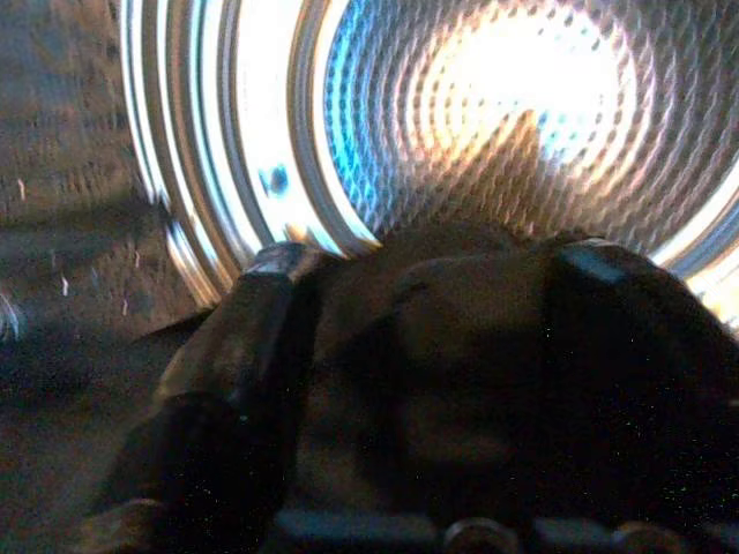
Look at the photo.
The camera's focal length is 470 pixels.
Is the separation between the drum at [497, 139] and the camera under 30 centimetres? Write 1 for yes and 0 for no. 0
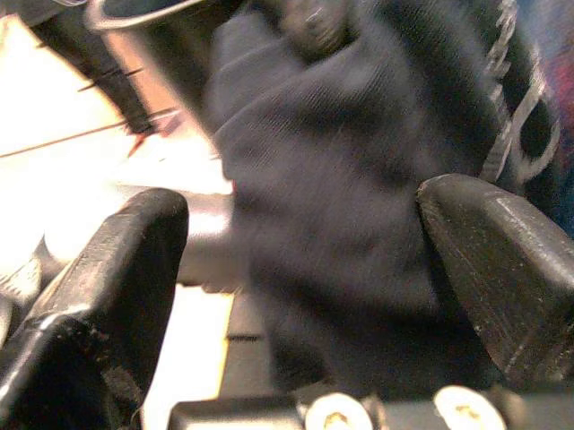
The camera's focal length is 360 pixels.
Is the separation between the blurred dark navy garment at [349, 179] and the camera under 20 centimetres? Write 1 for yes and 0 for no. 1
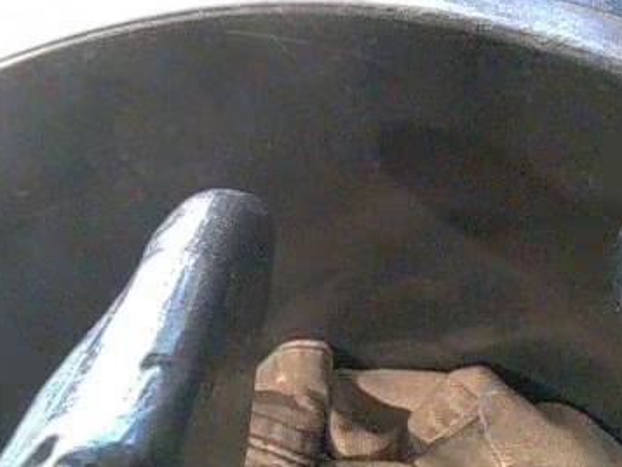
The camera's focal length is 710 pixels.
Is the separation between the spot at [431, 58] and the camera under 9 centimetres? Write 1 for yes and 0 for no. 0
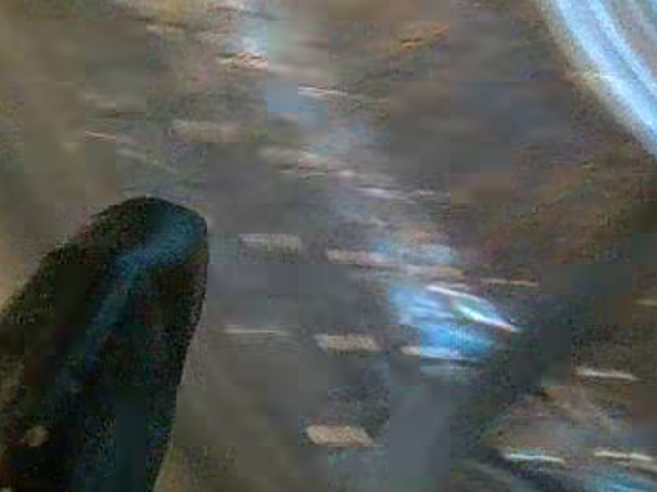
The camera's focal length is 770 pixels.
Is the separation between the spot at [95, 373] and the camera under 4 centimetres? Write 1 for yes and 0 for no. 0
